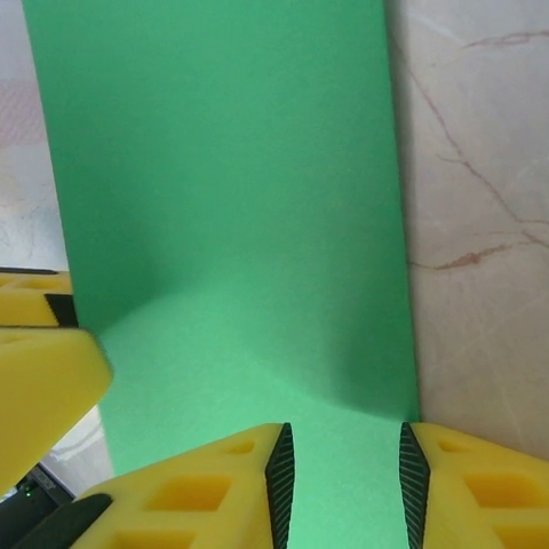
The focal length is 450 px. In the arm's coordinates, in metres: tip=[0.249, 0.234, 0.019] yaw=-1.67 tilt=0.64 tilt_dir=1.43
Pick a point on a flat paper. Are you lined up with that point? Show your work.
Flat paper: at (230, 193)
Going straight down, the gripper lands at: (361, 429)
Offset right in the image: about -0.032 m
Offset up in the image: about 0.048 m
Image right, in the arm's axes = (cos(yaw), sin(yaw)) = (cos(-1.67), sin(-1.67)) = (-0.099, -0.995)
Image up, in the arm's axes = (-sin(yaw), cos(yaw)) = (0.995, -0.099)
Move = offset right * image right + offset up * image up = -0.032 * (-0.099, -0.995) + 0.048 * (0.995, -0.099) = (0.051, 0.027) m
Target = tip + move = (0.249, 0.234) + (0.051, 0.027) = (0.300, 0.261) m
Length of the move = sqrt(0.051^2 + 0.027^2) = 0.058 m
Lined up (within 0.02 m)? 0.058 >= 0.02, so no
